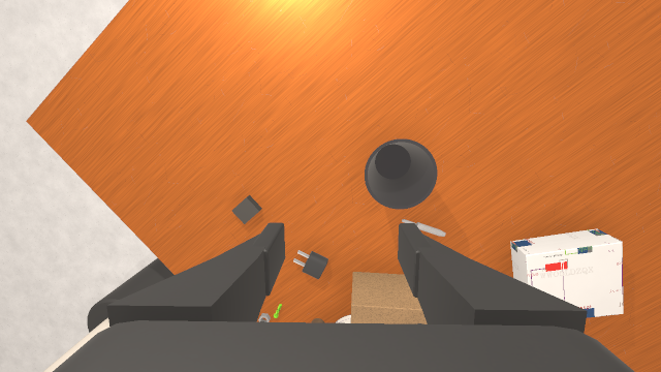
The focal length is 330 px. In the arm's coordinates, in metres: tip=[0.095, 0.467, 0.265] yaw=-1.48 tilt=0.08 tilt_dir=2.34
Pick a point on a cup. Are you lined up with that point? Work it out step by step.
Cup: at (401, 174)
Where the gripper would land: (352, 165)
Offset right in the picture ≈ 0.056 m
Offset up in the picture ≈ -0.009 m
Picture right, in the arm's axes = (cos(yaw), sin(yaw)) = (cos(-1.48), sin(-1.48)) = (0.091, -0.996)
Picture up, in the arm's axes = (-sin(yaw), cos(yaw)) = (0.996, 0.091)
Move = offset right * picture right + offset up * picture up = 0.056 * (0.091, -0.996) + (-0.009) * (0.996, 0.091) = (-0.004, -0.057) m
New position = tip + move = (0.095, 0.467) + (-0.004, -0.057) = (0.091, 0.410) m
Distance to move = sqrt((-0.004)^2 + (-0.057)^2) = 0.057 m
Lined up (within 0.02 m)? 0.057 >= 0.02, so no
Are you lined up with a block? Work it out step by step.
Block: at (247, 209)
Where the gripper would land: (352, 165)
Offset right in the picture ≈ -0.126 m
Offset up in the picture ≈ -0.053 m
Picture right, in the arm's axes = (cos(yaw), sin(yaw)) = (cos(-1.48), sin(-1.48)) = (0.091, -0.996)
Picture up, in the arm's axes = (-sin(yaw), cos(yaw)) = (0.996, 0.091)
Move = offset right * picture right + offset up * picture up = -0.126 * (0.091, -0.996) + (-0.053) * (0.996, 0.091) = (-0.064, 0.121) m
New position = tip + move = (0.095, 0.467) + (-0.064, 0.121) = (0.031, 0.588) m
Distance to move = sqrt((-0.064)^2 + 0.121^2) = 0.137 m
Lined up (within 0.02 m)? 0.137 >= 0.02, so no
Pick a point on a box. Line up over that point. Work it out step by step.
Box: at (383, 300)
Where the gripper would land: (352, 165)
Offset right in the picture ≈ 0.036 m
Offset up in the picture ≈ -0.137 m
Picture right, in the arm's axes = (cos(yaw), sin(yaw)) = (cos(-1.48), sin(-1.48)) = (0.091, -0.996)
Picture up, in the arm's axes = (-sin(yaw), cos(yaw)) = (0.996, 0.091)
Move = offset right * picture right + offset up * picture up = 0.036 * (0.091, -0.996) + (-0.137) * (0.996, 0.091) = (-0.133, -0.048) m
New position = tip + move = (0.095, 0.467) + (-0.133, -0.048) = (-0.038, 0.419) m
Distance to move = sqrt((-0.133)^2 + (-0.048)^2) = 0.141 m
Lined up before the move (within 0.02 m)? 0.141 >= 0.02, so no
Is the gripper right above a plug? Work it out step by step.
Plug: at (427, 228)
Where the gripper would land: (352, 165)
Offset right in the picture ≈ 0.089 m
Offset up in the picture ≈ -0.073 m
Picture right, in the arm's axes = (cos(yaw), sin(yaw)) = (cos(-1.48), sin(-1.48)) = (0.091, -0.996)
Picture up, in the arm's axes = (-sin(yaw), cos(yaw)) = (0.996, 0.091)
Move = offset right * picture right + offset up * picture up = 0.089 * (0.091, -0.996) + (-0.073) * (0.996, 0.091) = (-0.065, -0.095) m
New position = tip + move = (0.095, 0.467) + (-0.065, -0.095) = (0.030, 0.372) m
Distance to move = sqrt((-0.065)^2 + (-0.095)^2) = 0.115 m
Lined up (within 0.02 m)? 0.115 >= 0.02, so no
